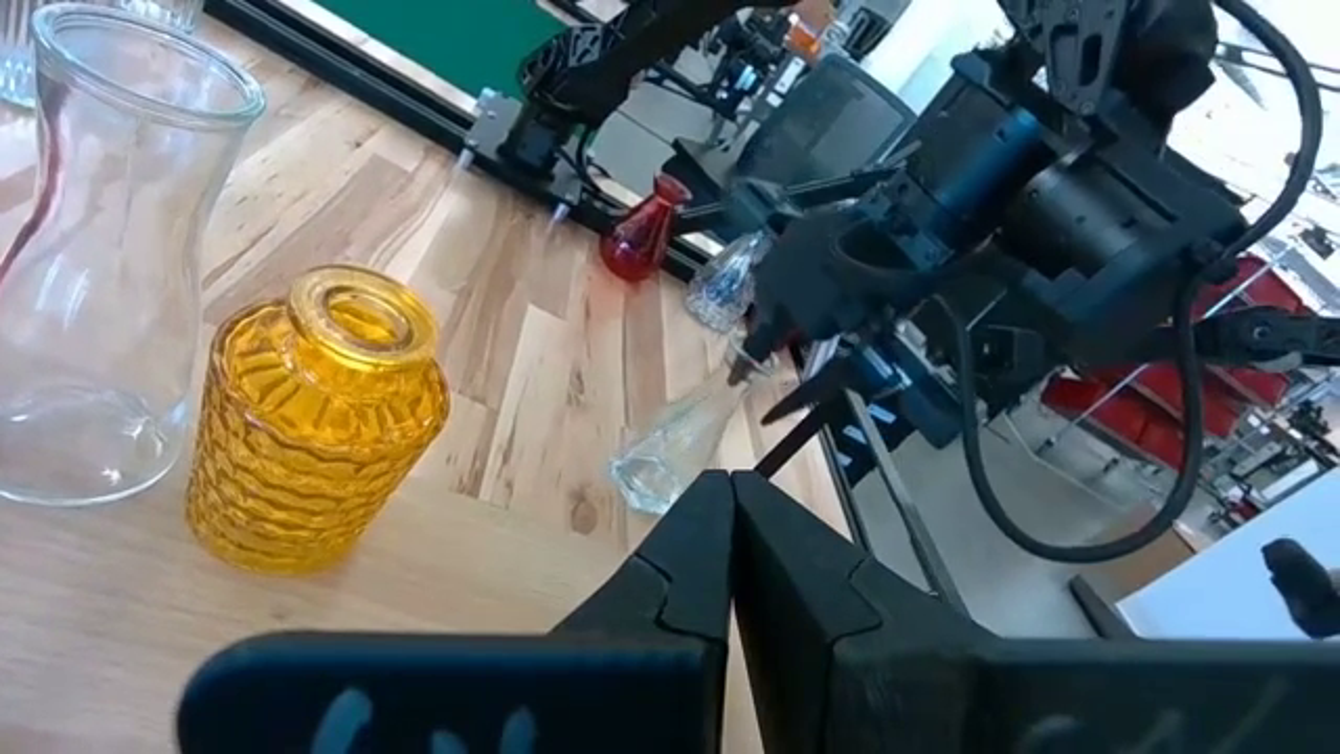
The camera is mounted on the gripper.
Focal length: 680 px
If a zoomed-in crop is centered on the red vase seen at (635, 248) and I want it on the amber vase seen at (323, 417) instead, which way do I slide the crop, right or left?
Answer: Left
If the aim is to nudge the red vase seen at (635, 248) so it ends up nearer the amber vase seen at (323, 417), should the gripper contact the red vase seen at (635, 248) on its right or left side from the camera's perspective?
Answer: Right
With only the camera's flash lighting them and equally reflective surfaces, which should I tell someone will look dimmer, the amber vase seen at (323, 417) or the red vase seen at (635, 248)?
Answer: The red vase
